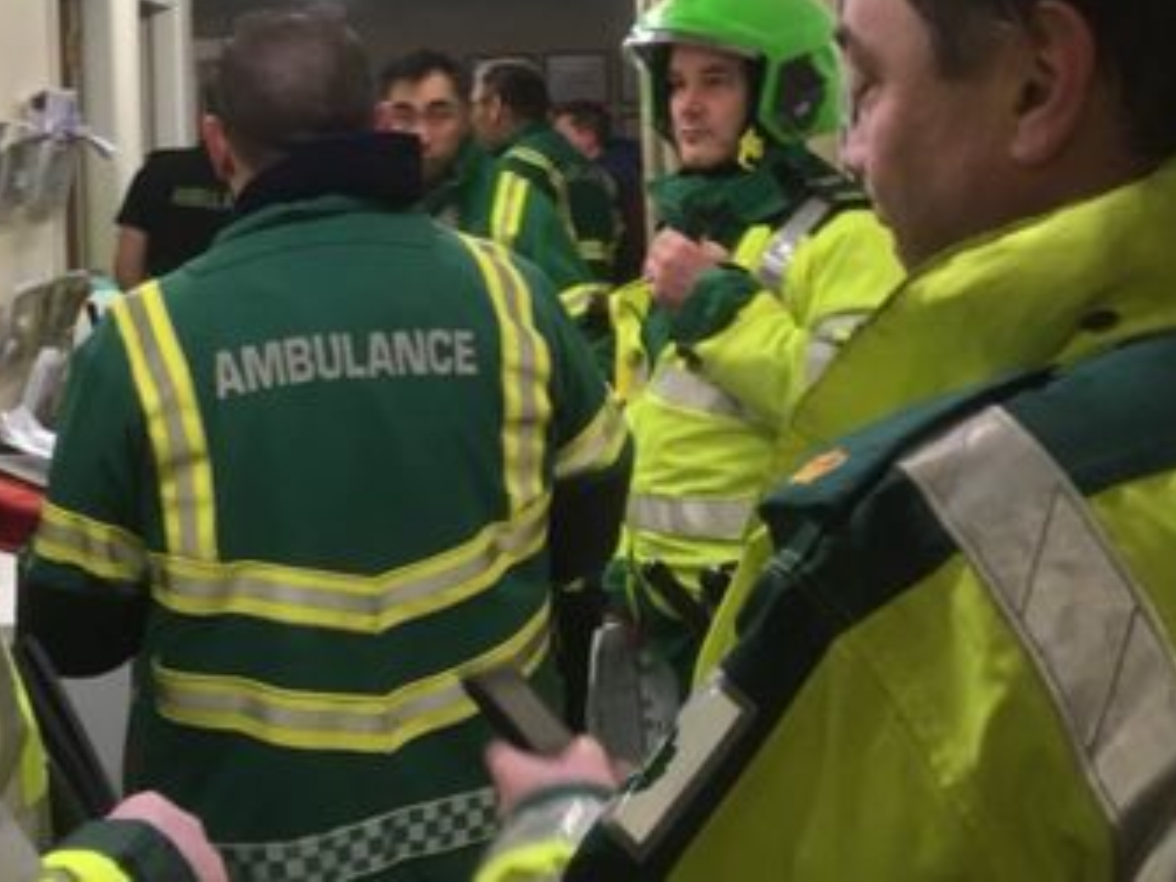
What depth would a depth sensor at the camera report for the green safety helmet at (750, 36)?
Answer: 3.09 meters.
Along the viewing direction, how far away is the paramedic in green helmet at (729, 278)?
Answer: 2.87 meters.
